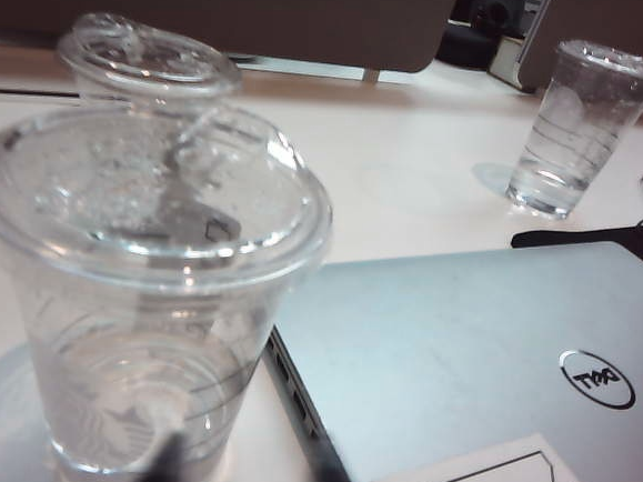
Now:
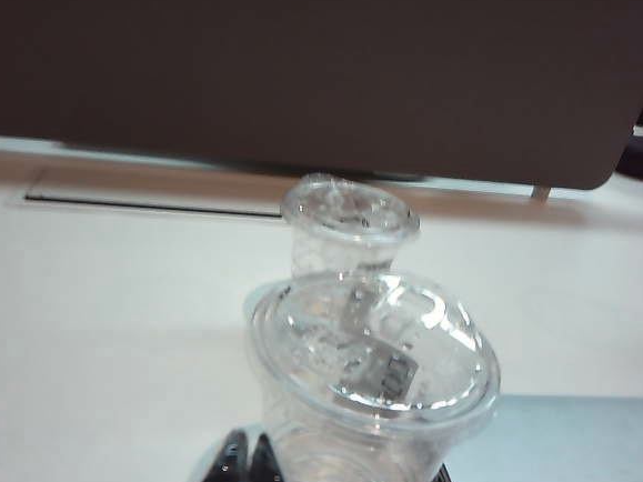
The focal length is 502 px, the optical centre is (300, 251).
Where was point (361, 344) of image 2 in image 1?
[149, 185]
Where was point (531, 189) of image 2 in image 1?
[361, 72]
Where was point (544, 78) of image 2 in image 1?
out of view
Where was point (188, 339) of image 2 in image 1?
out of view
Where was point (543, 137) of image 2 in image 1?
[372, 12]
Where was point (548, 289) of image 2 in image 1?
[381, 165]
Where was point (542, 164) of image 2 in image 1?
[372, 44]
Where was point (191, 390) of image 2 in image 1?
out of view
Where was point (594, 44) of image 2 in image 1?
out of view
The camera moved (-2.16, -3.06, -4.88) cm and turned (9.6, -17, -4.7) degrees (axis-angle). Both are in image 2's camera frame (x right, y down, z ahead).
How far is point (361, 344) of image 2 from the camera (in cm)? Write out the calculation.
Same point in image 1: (149, 185)
Lens distortion: small
Corrected for the turn = (149, 185) rotated by (-9.6, 17, 4.7) degrees = (305, 265)
Disparity in y = 265 - 344 = -79 px
Pixels from centre = 265 - 251 = 14 px
Depth = (focal length × move down - pixels from centre × move ahead) / disparity = (502 × (-3.06) - 14 × (-4.88)) / (-79) = (-1536.12 - (-68.32)) / (-79) = -1467.8 / (-79) = 18.6 cm
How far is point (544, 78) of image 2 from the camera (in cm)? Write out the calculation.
Same point in image 1: out of view, so can't triangulate
Depth ≈ 67.2 cm
